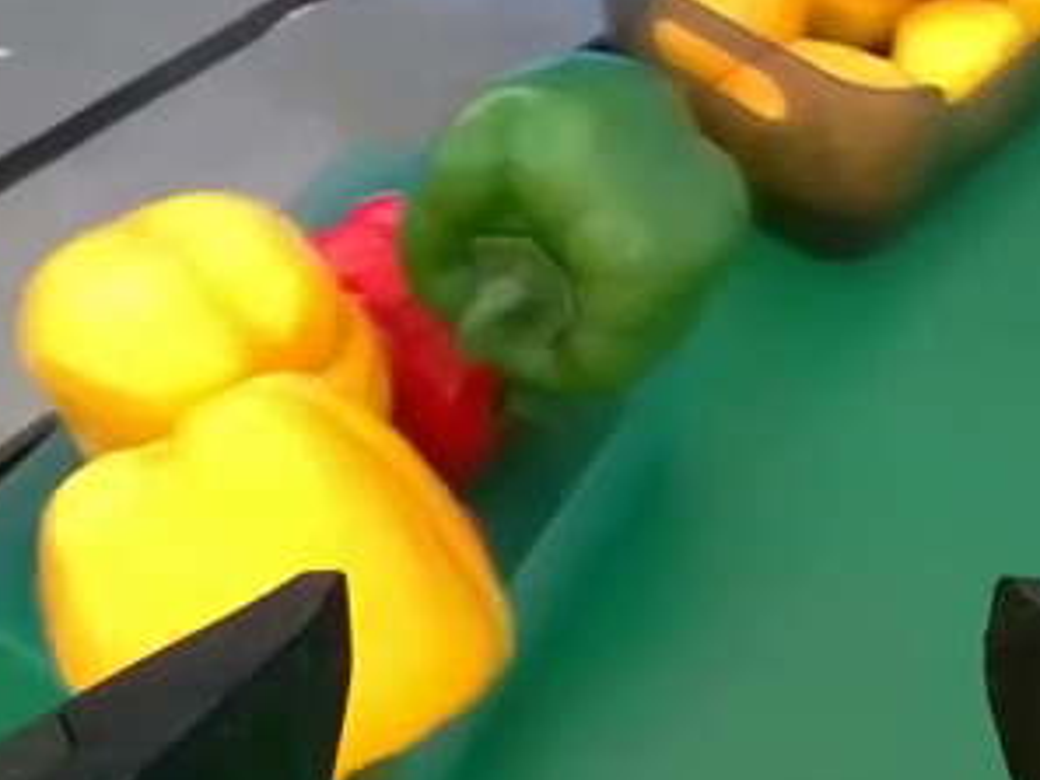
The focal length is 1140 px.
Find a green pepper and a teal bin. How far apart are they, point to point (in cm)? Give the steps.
Green pepper: at (579, 208), depth ≈ 24.5 cm
Teal bin: at (548, 466), depth ≈ 34.7 cm
Gap across the image ≈ 6.0 cm
Depth gap = 34.7 - 24.5 = 10.2 cm
Distance = sqrt(gap across the image^2 + depth gap^2) = sqrt(6.0^2 + 10.2^2) = 11.8 cm
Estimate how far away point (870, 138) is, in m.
0.36
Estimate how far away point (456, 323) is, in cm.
27.4
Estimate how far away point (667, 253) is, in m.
0.25
